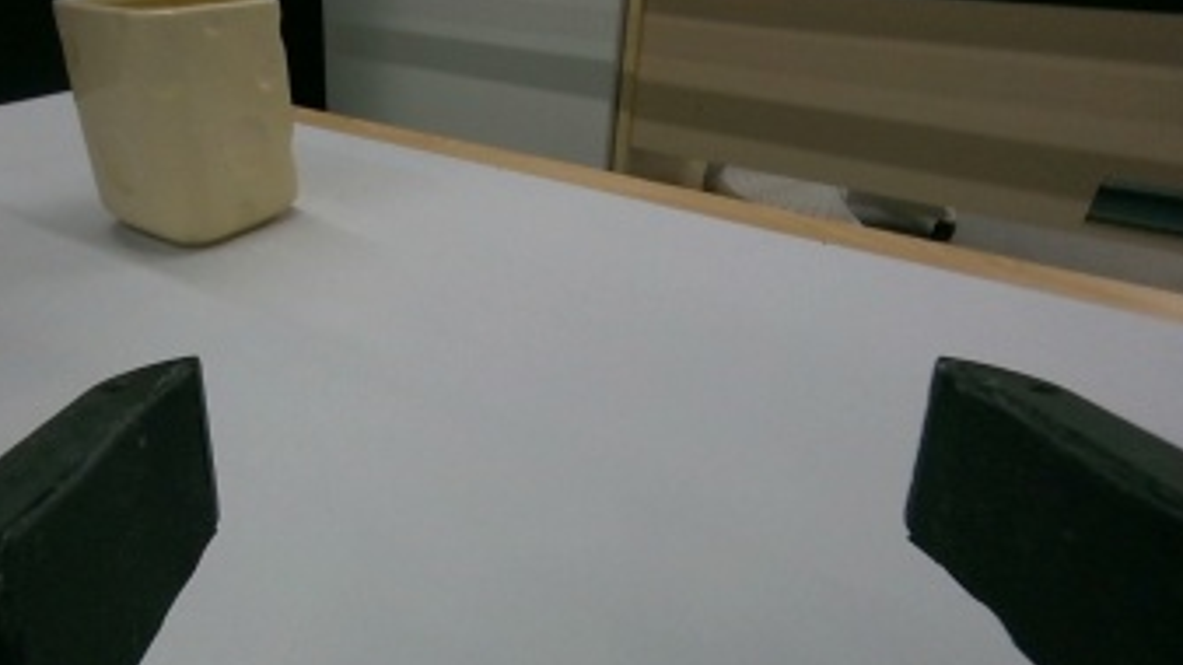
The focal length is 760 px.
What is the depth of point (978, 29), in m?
1.156
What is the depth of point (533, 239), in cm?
39.3
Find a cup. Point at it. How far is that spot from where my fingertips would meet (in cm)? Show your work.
Where the fingertips would meet: at (551, 397), depth ≈ 11.2 cm
Cup: at (176, 61), depth ≈ 32.5 cm
Forward = object depth - fingertip depth = 32.5 - 11.2 = 21.3 cm
Right of the fingertips ≈ -14.4 cm
Down from the fingertips ≈ -12.9 cm
Straight-line distance = sqrt(forward^2 + right^2 + down^2) = sqrt(21.3^2 + (-14.4)^2 + (-12.9)^2) = 28.8 cm
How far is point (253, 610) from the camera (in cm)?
18.9
